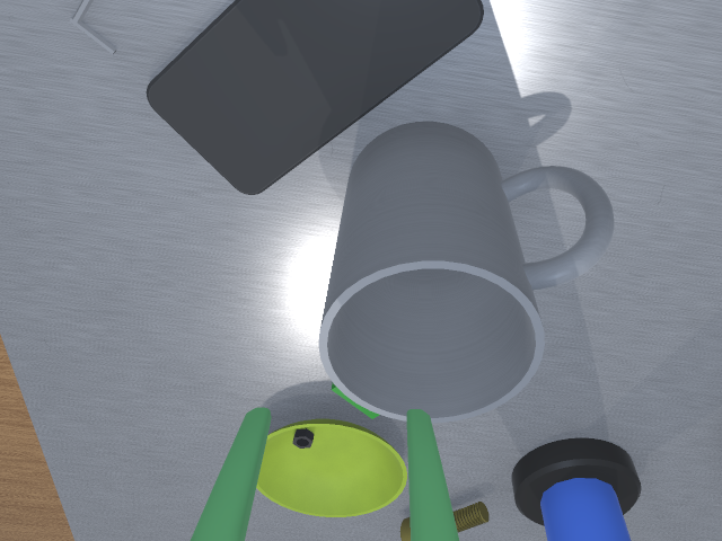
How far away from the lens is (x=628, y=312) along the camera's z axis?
321mm

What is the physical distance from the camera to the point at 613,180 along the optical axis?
27.2 centimetres

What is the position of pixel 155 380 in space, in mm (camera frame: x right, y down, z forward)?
(-136, 73, 383)

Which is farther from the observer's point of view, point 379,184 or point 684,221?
point 684,221

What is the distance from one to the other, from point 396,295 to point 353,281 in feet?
0.309

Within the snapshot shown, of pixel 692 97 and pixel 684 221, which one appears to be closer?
pixel 692 97

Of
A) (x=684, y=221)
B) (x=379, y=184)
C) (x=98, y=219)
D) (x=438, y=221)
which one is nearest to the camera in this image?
(x=438, y=221)

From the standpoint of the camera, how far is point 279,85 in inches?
9.77

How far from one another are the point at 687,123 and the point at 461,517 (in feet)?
1.051

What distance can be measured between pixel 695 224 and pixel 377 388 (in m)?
0.190

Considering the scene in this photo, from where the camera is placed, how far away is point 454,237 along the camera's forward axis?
18.4cm

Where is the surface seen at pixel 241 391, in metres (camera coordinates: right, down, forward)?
(-0.080, 0.081, 0.384)

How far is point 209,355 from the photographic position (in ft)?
1.198

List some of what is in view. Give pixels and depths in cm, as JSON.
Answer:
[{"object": "bolt", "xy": [461, 519], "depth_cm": 42.9}, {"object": "nut", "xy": [302, 438], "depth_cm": 40.1}, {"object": "bowl", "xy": [331, 470], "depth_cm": 42.6}, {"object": "mug", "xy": [442, 315], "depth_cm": 26.4}, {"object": "phone", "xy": [298, 76], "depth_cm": 24.5}]

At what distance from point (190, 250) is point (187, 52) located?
0.111 m

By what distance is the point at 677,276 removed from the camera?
0.303 m

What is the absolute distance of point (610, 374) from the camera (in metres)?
0.352

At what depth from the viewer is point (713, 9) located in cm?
22.3
